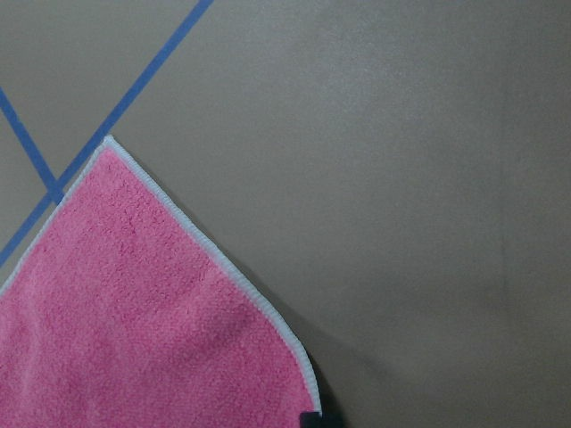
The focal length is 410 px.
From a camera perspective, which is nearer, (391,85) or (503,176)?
(503,176)

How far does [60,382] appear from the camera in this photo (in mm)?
245

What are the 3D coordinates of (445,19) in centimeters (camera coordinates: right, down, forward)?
(7.6, -9.2, 19.5)

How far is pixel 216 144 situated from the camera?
0.237 m

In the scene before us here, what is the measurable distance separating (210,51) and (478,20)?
0.494 feet

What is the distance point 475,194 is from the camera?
17.4 cm

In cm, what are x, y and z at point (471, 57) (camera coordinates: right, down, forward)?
(8.4, -7.0, 18.6)

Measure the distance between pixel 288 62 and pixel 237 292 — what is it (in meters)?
0.128

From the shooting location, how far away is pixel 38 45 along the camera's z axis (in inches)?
13.21

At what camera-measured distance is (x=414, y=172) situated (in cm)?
18.7

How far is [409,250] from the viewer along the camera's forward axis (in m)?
0.181

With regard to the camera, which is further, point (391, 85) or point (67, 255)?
point (67, 255)

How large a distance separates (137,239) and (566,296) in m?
0.212

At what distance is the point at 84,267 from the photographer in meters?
0.254

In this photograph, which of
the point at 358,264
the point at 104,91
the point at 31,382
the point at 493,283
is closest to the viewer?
the point at 493,283

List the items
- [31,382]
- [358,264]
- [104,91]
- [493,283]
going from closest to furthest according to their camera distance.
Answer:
[493,283], [358,264], [31,382], [104,91]

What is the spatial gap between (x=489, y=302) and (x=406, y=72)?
4.37 inches

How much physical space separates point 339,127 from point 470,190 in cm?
6.9

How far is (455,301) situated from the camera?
16.9 cm

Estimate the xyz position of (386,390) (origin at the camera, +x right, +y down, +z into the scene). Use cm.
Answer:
(4.3, 7.5, 17.3)

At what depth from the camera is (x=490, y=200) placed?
0.172 m

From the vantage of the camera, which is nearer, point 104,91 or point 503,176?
point 503,176

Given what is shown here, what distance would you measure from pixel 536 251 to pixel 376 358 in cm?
7.8
